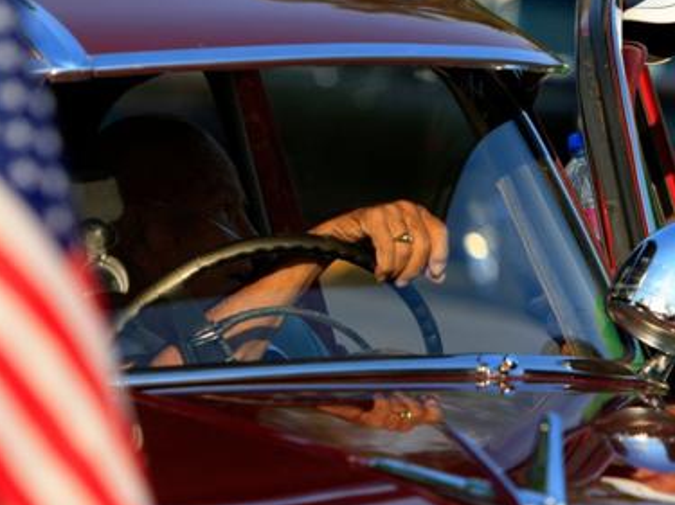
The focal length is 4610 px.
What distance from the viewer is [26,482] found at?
4.34 metres

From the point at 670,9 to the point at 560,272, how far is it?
22.3 inches

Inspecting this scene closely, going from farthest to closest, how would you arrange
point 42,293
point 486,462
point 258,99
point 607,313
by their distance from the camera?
point 258,99 > point 607,313 > point 486,462 > point 42,293

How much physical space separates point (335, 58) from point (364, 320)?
40 centimetres

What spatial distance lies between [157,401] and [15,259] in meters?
1.77

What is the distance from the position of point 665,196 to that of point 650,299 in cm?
209

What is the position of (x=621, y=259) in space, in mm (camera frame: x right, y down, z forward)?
(467, 12, 7575)

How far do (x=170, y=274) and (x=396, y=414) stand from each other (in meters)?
0.74

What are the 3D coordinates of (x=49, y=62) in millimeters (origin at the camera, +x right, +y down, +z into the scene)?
(-403, -267, 6477)

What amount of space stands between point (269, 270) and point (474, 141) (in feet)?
2.57

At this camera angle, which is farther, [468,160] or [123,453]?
[468,160]

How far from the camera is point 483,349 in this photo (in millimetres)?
6815

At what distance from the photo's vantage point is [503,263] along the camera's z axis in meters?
7.22

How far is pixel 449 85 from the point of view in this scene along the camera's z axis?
295 inches

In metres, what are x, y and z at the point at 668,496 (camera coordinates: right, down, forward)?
(0.41, 0.30, 5.71)

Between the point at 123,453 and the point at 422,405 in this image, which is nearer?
the point at 123,453

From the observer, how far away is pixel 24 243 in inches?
175

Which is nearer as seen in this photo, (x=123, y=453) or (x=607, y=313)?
(x=123, y=453)

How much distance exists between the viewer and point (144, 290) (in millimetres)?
6751

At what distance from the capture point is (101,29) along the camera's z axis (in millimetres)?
6705

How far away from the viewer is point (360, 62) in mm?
7046

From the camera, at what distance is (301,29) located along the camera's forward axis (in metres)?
7.05

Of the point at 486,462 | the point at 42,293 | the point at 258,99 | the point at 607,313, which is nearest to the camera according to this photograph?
the point at 42,293
